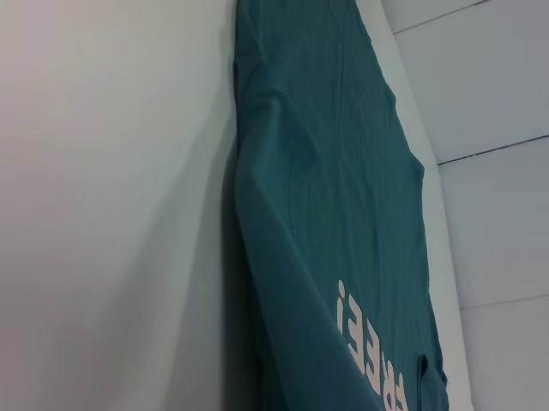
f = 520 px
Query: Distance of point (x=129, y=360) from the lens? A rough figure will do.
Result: 17 cm
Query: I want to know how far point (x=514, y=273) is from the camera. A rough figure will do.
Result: 104 cm
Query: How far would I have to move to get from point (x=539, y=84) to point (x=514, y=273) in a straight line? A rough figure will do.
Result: 39 cm
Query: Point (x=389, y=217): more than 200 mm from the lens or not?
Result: yes
